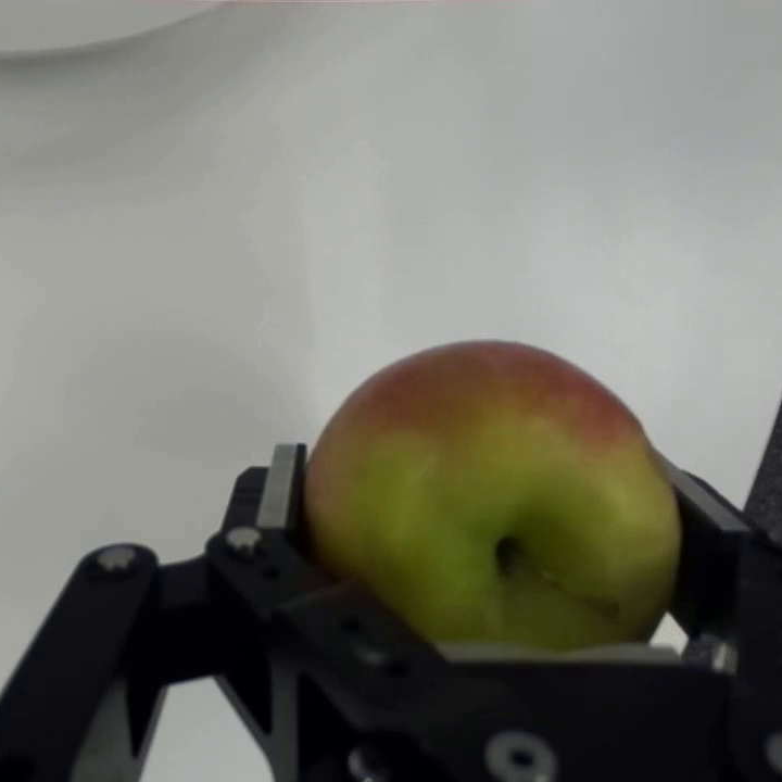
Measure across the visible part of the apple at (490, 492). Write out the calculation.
True span ≈ 6.2 cm
Edge pixels: (306, 480), (676, 506)
Apparent span = √((676 − 306)² + (506 − 480)²) = 371 px
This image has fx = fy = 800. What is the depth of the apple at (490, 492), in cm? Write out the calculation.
Distance = focal length × true span ÷ apparent span = 800 × 6.2 ÷ 371 = 13.4 cm
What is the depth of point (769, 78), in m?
0.25
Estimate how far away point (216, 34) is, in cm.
21.4
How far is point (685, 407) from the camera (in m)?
0.25
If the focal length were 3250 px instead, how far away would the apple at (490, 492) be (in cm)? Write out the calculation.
Distance = focal length × true span ÷ apparent span = 3250 × 6.2 ÷ 371 = 54.3 cm
